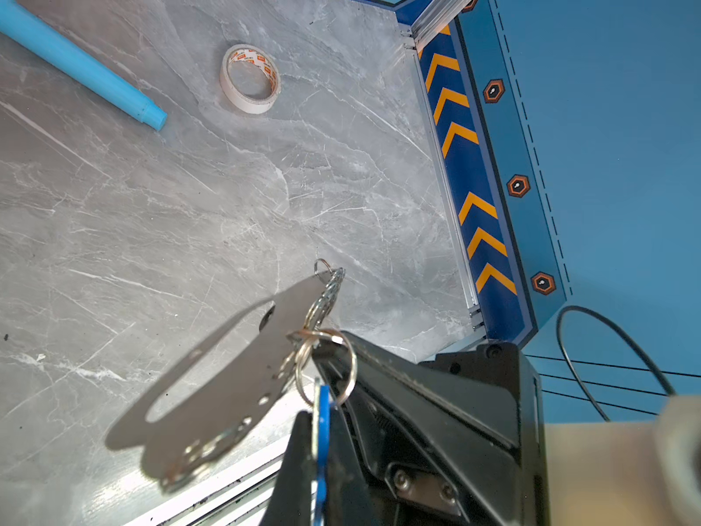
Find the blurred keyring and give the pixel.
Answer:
(319, 311)

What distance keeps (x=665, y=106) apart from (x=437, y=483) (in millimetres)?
646

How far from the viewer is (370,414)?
0.438ft

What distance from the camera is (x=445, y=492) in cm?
11.8

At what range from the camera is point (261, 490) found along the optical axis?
40.5cm

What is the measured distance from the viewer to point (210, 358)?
0.382 metres

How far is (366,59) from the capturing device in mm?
616

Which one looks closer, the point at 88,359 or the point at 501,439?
the point at 501,439

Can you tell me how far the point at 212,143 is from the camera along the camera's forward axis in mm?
416

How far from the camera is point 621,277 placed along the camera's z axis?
1.889 ft

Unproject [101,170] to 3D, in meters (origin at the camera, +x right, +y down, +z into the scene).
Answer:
(-0.313, -0.108, 0.335)

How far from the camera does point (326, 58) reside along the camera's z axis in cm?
55.7

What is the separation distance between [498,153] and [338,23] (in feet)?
1.394

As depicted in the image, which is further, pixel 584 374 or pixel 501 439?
pixel 584 374

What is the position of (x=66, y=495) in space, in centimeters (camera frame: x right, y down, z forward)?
(-30.5, 23.4, 28.7)

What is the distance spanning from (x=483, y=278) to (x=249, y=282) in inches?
23.16

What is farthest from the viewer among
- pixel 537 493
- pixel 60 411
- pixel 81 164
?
pixel 81 164

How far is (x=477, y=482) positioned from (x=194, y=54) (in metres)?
0.554
